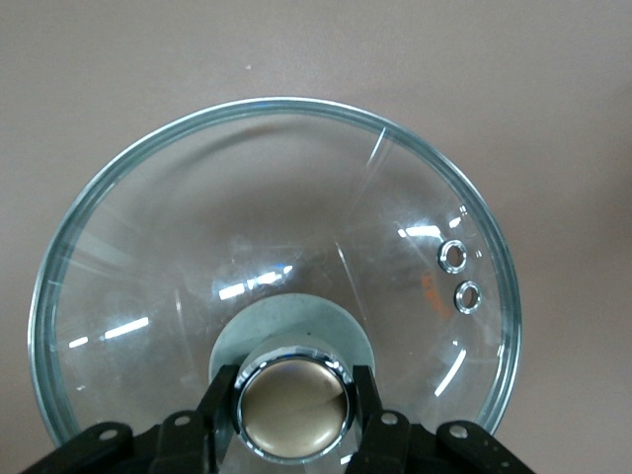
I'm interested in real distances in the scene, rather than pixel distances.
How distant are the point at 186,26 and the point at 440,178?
6.61 inches

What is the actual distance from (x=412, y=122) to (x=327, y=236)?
0.291 ft

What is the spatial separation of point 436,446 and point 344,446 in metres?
0.11

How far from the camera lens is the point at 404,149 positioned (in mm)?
214

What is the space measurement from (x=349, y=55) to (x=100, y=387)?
24.1 cm

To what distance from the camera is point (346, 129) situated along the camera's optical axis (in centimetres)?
21.4

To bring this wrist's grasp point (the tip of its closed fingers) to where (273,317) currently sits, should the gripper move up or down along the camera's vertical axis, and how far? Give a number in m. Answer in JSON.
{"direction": "up", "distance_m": 0.031}

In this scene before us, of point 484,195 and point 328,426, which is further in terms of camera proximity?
point 484,195

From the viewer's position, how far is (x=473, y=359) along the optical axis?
0.23 m

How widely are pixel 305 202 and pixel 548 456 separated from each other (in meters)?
0.28

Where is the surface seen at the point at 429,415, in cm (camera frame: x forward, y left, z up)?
(22.7, -6.6, -10.4)

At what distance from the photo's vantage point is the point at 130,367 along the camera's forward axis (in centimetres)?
22.3

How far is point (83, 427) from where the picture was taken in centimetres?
19.5

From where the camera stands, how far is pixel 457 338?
230 mm

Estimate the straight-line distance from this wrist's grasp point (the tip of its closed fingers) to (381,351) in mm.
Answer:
84

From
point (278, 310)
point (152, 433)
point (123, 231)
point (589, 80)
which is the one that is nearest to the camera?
point (152, 433)

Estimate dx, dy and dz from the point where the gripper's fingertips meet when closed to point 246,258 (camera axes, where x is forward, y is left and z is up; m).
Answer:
(0.064, 0.033, 0.052)

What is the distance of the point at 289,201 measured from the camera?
226 mm

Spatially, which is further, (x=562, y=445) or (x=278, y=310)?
(x=562, y=445)

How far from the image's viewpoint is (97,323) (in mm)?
213

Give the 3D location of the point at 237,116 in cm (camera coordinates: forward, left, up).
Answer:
(20.0, 4.3, 6.6)

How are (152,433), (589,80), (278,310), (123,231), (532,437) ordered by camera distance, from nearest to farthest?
(152,433)
(278,310)
(123,231)
(589,80)
(532,437)

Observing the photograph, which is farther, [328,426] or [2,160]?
[2,160]

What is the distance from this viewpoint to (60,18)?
21.0 cm

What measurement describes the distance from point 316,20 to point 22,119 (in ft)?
0.59

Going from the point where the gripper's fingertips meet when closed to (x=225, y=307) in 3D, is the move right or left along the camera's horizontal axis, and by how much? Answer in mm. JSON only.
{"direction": "left", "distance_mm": 46}

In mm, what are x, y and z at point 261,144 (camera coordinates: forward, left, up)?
(215, 32, 54)
